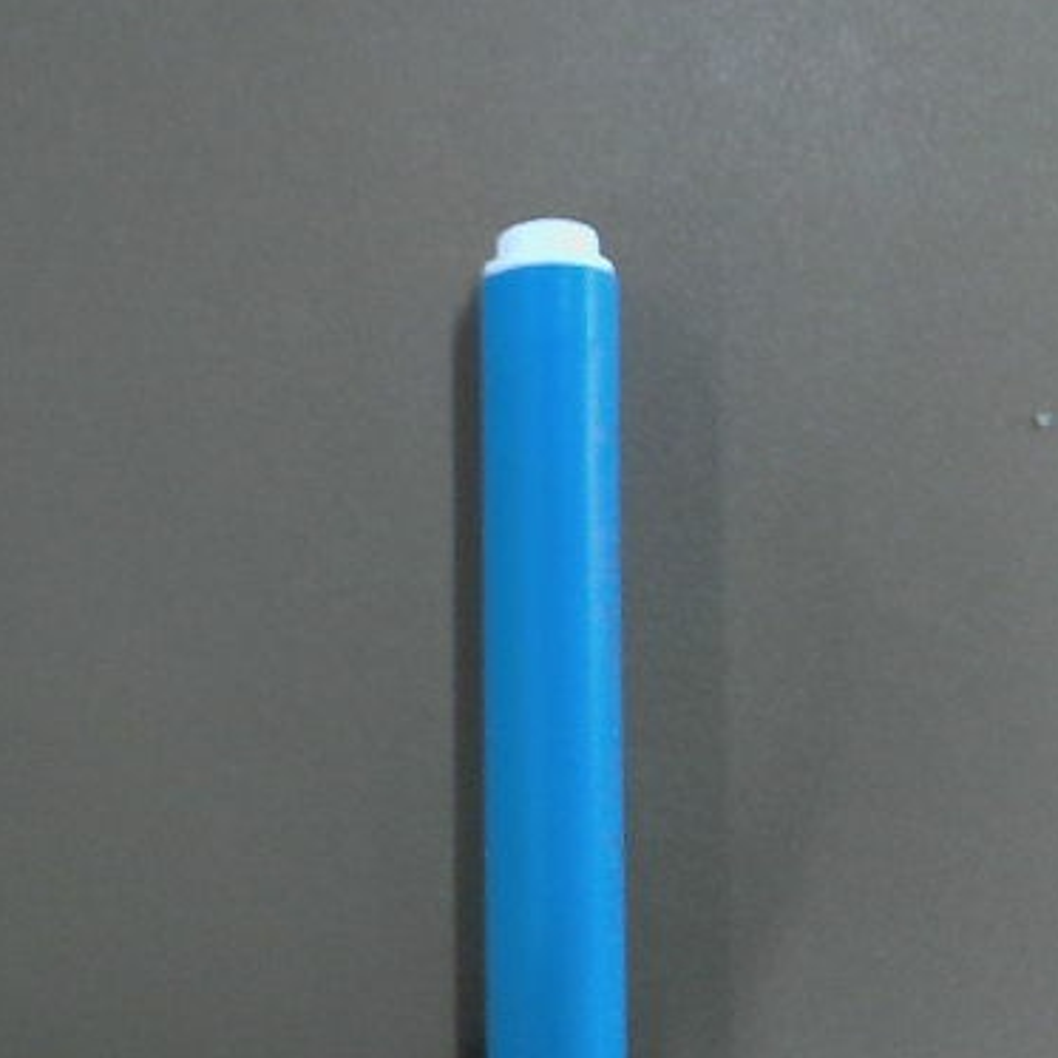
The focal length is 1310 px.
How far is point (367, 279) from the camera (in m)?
0.159
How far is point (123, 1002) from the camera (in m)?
0.152
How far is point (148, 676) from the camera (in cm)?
15.5
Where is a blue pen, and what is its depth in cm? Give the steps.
Pixel: (548, 285)
Opposite edges: (486, 674), (619, 672)
Apparent size = √((619 - 486)² + (674 - 672)²) = 133 px
Actual size ≈ 1.4 cm
Distance = focal length · actual size / apparent size = 1310 · 1.4 / 133 = 13.8 cm
